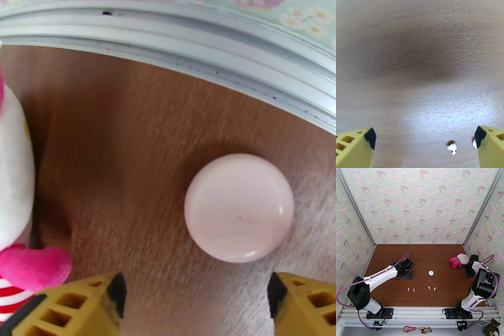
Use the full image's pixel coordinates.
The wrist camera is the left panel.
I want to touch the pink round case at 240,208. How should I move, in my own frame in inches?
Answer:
Right 0.5 inches, then up 1.1 inches, then forward 0.7 inches
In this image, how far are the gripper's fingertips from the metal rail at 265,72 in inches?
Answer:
4.4 inches
